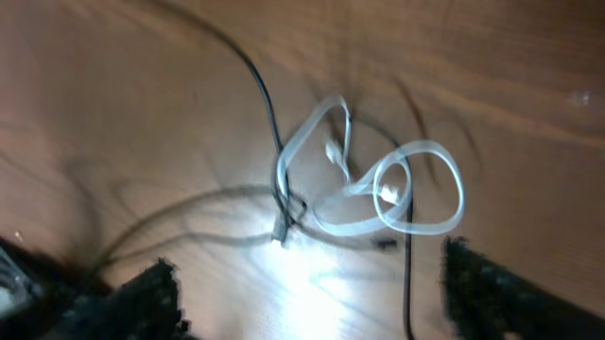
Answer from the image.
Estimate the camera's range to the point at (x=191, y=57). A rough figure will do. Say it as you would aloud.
Thirty-seven centimetres
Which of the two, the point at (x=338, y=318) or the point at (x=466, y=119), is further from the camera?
The point at (x=338, y=318)
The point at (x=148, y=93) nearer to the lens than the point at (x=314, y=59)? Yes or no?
No
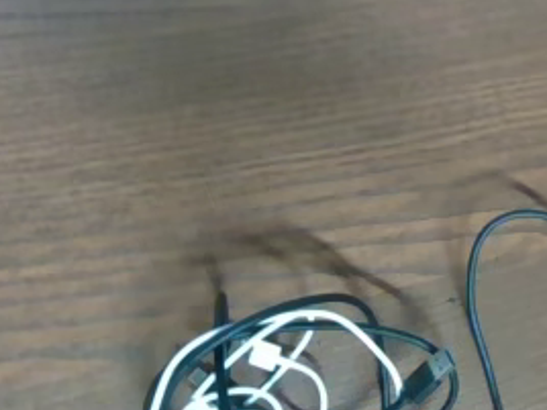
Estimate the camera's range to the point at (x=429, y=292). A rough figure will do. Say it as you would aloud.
Thirty-eight centimetres
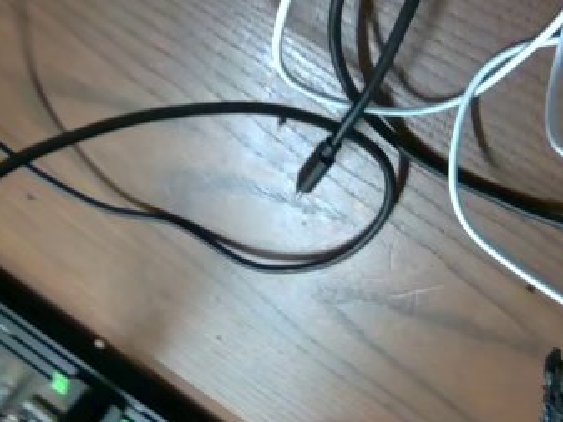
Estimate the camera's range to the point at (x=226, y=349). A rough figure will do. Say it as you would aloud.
Thirty-three centimetres
